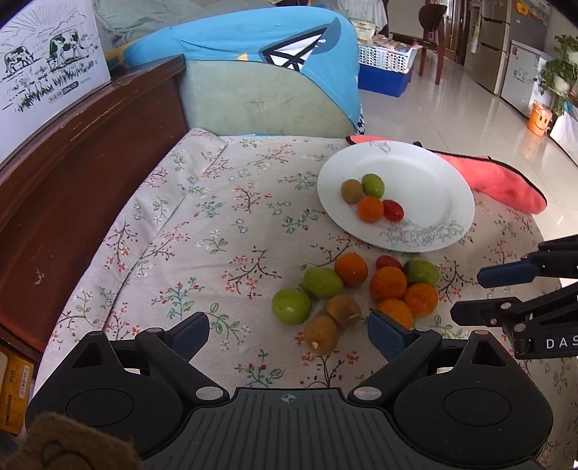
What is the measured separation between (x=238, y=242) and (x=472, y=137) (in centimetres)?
154.7

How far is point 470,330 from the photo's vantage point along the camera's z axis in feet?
0.678

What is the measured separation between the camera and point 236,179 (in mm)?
379

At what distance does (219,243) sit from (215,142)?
0.235 m

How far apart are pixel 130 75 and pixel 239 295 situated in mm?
364

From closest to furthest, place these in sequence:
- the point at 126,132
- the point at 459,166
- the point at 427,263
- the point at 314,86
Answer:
the point at 427,263 → the point at 126,132 → the point at 459,166 → the point at 314,86

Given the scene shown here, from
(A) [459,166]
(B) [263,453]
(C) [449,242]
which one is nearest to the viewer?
(B) [263,453]

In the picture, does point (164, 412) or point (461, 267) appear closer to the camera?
point (164, 412)

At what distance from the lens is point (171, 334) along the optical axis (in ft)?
0.326

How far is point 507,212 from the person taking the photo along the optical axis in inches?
12.24

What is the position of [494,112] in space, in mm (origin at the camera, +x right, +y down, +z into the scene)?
(1743, -1168, 1564)

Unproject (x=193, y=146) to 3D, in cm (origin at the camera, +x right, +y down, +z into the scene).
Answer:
(-15.8, -17.2, 40.4)

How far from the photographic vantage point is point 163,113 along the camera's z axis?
0.367m

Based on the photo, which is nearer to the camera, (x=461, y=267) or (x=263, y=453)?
(x=263, y=453)

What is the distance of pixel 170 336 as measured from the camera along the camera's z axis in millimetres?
98

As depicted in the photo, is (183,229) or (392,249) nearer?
(392,249)

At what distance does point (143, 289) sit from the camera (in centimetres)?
26.1

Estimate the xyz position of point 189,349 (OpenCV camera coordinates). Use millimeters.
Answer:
(-45, 45, 109)

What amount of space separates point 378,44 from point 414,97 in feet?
1.563

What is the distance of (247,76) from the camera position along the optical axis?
38.7 cm

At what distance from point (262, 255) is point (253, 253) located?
0.036 ft

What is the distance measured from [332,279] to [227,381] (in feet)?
0.407

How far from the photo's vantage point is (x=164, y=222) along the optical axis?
1.074 feet
